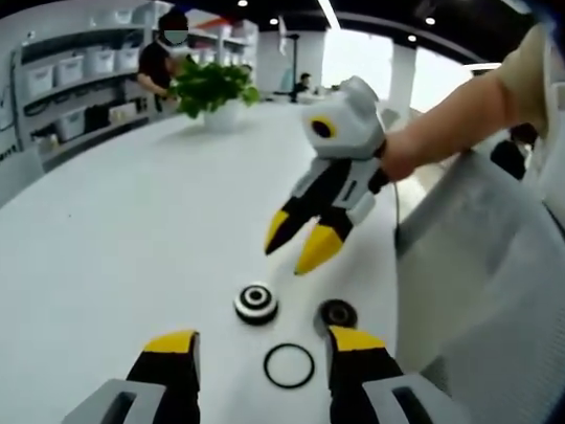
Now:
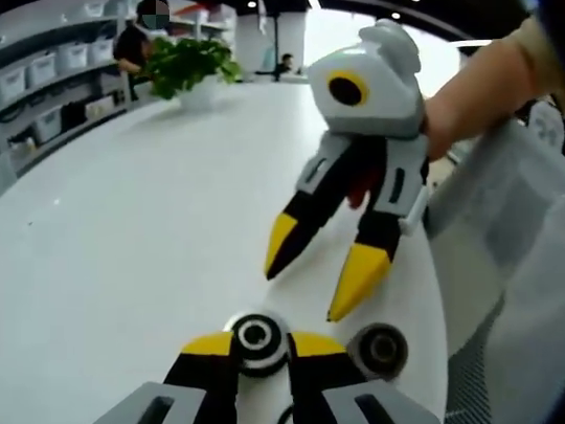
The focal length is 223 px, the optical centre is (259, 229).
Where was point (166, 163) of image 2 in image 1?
[194, 179]
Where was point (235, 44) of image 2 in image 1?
[256, 61]
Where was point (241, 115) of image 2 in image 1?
[257, 139]
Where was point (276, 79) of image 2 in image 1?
[293, 99]
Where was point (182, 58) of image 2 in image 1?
[208, 83]
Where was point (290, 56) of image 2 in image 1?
[308, 75]
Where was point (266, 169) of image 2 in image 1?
[274, 190]
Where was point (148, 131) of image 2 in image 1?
[174, 146]
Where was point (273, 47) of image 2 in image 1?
[292, 69]
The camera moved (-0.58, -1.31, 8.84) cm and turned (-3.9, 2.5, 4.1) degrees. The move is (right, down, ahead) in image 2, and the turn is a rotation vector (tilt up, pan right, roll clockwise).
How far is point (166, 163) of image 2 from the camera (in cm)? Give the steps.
Same point in image 1: (194, 179)
Lens distortion: too large to triangulate
Depth ≈ 34.7 cm
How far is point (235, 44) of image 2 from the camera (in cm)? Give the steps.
Same point in image 1: (256, 61)
Lens distortion: too large to triangulate
Depth ≈ 326.1 cm
